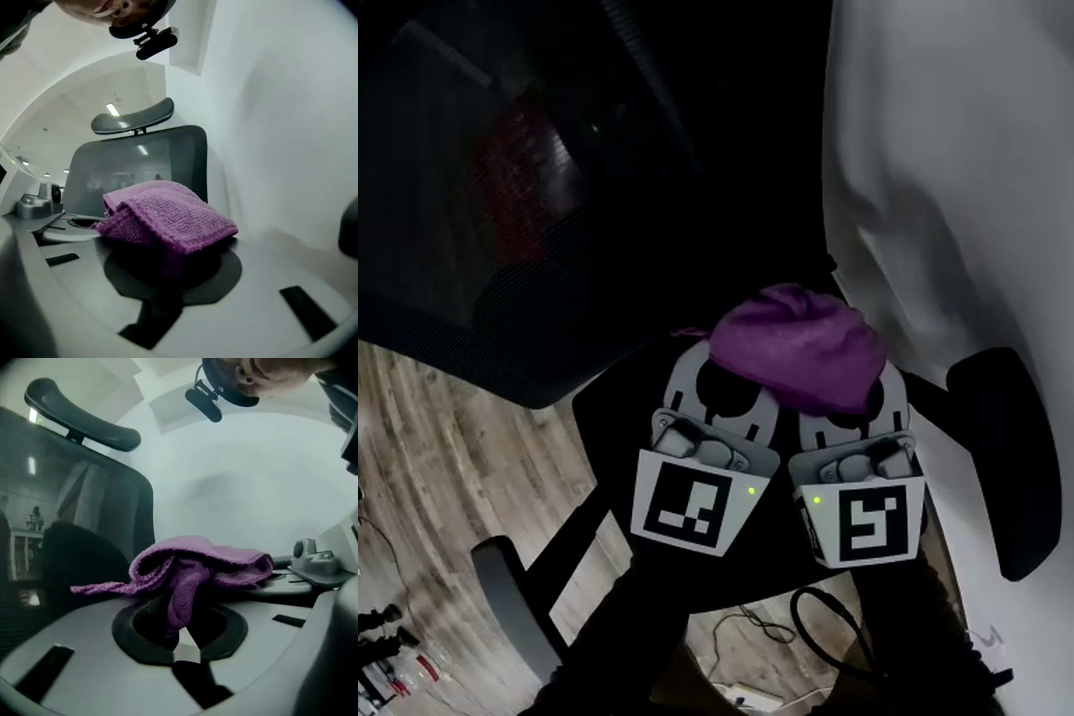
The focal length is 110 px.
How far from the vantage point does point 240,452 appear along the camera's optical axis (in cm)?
37.4

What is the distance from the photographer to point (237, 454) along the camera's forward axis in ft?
1.24

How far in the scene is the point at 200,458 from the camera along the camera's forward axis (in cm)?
40.8

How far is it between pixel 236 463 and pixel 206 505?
0.25 metres

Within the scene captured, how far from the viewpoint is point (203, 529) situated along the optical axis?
0.39 m

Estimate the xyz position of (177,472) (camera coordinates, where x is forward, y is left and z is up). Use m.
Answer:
(0.415, 0.003, 0.282)

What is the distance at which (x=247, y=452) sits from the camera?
1.202 feet

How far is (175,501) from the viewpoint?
40.7 centimetres

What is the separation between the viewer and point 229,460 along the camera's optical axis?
384 mm

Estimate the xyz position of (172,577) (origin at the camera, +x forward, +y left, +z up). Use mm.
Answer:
(101, 7, -41)

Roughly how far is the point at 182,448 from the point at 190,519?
36.2 cm

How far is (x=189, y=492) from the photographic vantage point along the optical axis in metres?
0.40

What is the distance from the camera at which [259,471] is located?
1.160 ft

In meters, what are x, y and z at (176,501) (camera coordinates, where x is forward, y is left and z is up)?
(0.406, 0.009, 0.141)
